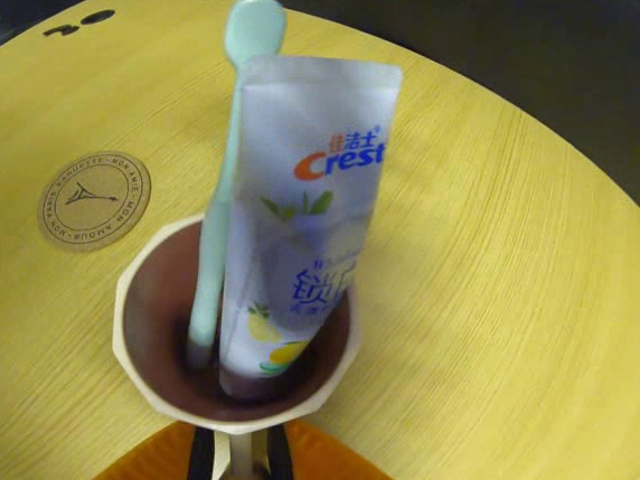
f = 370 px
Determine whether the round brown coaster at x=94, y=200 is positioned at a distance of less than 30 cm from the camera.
Yes.
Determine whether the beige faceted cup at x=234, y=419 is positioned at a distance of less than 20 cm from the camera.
Yes.
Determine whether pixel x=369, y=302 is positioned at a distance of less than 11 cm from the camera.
No.
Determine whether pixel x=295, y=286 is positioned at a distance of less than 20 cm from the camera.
Yes.
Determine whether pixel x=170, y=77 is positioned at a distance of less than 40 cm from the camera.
Yes.
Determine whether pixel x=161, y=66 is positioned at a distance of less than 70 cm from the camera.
Yes.
